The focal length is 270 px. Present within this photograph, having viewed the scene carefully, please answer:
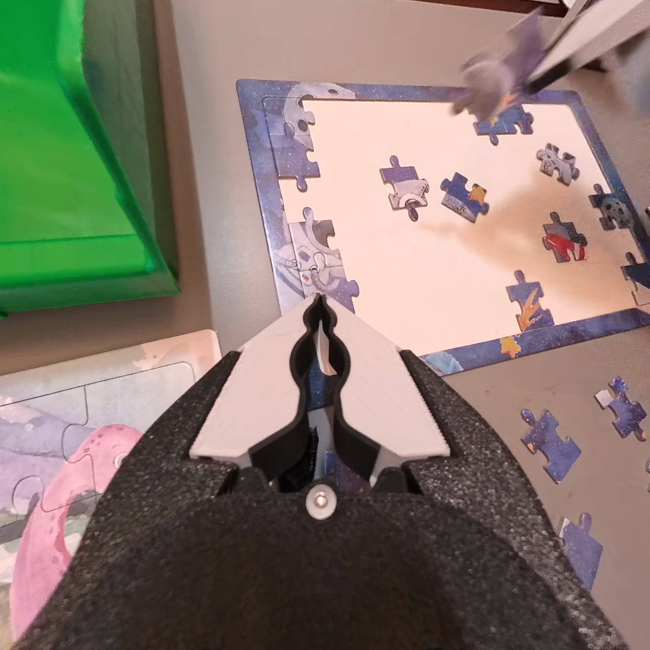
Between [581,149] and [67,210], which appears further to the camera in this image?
[581,149]

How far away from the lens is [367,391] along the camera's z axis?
80mm

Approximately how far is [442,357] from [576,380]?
0.095m

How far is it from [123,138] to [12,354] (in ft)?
0.389

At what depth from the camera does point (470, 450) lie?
0.212ft

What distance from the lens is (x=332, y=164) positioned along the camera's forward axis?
7.12 inches

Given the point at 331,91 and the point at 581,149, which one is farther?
the point at 581,149

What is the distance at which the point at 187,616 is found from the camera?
0.127 ft

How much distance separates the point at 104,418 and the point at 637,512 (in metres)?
0.297

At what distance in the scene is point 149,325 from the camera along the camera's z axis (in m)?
0.137

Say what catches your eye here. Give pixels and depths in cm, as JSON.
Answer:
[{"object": "green box", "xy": [70, 176], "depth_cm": 14.5}, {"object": "pink creature", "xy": [100, 455], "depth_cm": 12.0}]

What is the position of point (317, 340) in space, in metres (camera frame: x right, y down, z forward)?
(-0.004, 0.009, 0.151)

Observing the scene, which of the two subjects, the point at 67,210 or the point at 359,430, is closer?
the point at 359,430

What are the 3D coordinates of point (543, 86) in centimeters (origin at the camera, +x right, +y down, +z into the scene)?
(9.7, -10.6, 12.1)

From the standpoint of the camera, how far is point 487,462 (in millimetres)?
62

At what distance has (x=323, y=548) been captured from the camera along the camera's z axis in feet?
0.149

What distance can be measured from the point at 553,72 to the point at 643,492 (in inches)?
9.35

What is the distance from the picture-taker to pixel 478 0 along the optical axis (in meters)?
0.258
